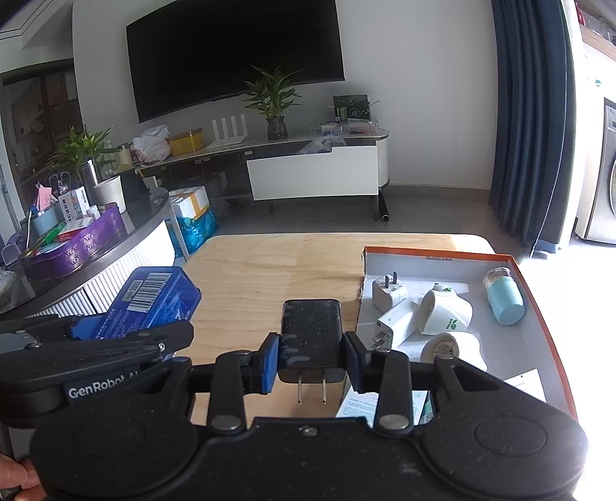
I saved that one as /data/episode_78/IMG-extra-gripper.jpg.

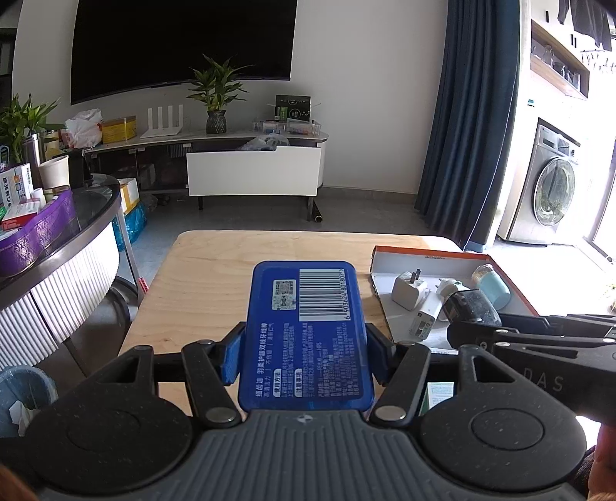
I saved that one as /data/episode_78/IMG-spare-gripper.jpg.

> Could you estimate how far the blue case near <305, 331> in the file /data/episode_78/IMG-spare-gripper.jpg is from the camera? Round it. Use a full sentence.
The distance from the camera to the blue case near <305, 331> in the file /data/episode_78/IMG-spare-gripper.jpg is 5in.
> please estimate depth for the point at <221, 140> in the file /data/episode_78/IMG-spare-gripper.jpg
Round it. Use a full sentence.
As far as I can tell, the point at <221, 140> in the file /data/episode_78/IMG-spare-gripper.jpg is 46in from the camera.
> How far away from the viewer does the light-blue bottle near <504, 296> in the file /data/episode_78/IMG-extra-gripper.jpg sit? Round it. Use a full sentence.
From where the picture was taken, the light-blue bottle near <504, 296> in the file /data/episode_78/IMG-extra-gripper.jpg is about 11in away.
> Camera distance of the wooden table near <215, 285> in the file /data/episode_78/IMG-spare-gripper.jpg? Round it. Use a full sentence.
The camera sees the wooden table near <215, 285> in the file /data/episode_78/IMG-spare-gripper.jpg at a depth of 15in.
